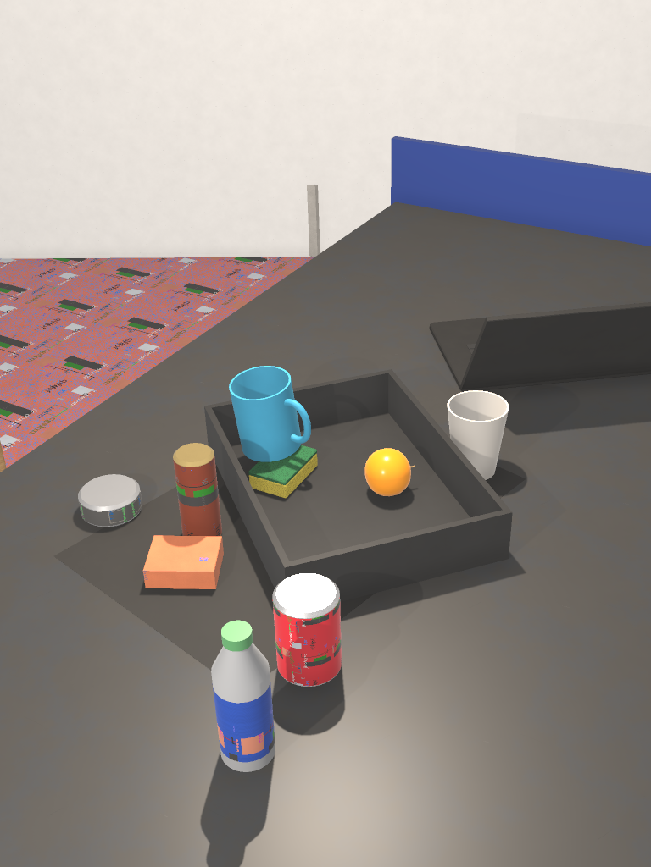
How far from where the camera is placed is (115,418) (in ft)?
5.538

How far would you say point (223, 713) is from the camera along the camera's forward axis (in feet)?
3.446

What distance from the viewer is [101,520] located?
143.5 centimetres

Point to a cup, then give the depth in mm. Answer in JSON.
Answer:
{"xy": [478, 433], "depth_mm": 1458}

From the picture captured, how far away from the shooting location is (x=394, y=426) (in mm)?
1640

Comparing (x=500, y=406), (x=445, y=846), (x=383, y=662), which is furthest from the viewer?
(x=500, y=406)

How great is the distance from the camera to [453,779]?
1.073 metres

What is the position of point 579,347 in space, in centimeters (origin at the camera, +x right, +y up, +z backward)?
(39.5, 13.4, -164.1)

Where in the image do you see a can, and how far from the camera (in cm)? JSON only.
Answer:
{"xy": [308, 629], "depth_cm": 113.4}

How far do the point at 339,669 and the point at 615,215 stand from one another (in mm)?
1392

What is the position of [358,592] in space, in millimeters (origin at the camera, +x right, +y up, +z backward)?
(40, -197, -1306)

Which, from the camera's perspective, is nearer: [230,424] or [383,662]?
[383,662]

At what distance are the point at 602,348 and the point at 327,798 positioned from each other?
2.921 feet

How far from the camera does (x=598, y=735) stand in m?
1.116

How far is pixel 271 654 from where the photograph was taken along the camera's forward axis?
123.0cm

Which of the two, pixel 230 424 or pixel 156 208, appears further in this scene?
pixel 156 208

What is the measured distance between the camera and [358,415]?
5.439 ft

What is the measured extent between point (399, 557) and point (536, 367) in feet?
1.726

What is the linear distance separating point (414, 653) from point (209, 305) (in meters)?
3.076
